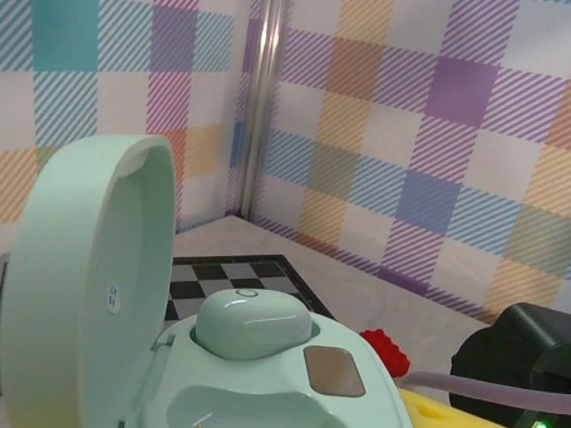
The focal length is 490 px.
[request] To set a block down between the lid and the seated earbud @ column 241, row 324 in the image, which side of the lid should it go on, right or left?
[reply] Right
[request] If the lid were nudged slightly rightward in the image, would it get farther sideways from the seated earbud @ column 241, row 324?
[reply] No
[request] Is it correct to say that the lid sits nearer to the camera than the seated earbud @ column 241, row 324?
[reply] Yes
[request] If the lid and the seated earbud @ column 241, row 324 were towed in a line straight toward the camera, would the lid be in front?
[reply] Yes
